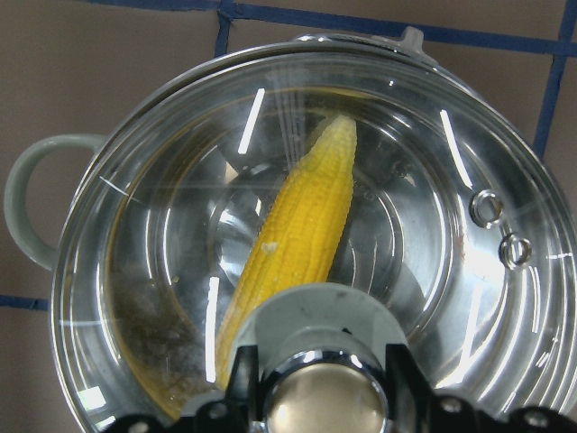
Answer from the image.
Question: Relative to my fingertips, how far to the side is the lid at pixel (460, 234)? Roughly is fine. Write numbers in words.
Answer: right by three inches

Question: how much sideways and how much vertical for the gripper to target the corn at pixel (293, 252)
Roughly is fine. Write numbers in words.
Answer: left by zero inches and up by one inch

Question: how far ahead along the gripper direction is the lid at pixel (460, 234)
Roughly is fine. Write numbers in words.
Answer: four inches

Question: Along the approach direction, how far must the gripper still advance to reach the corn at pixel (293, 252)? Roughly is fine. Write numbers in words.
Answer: three inches

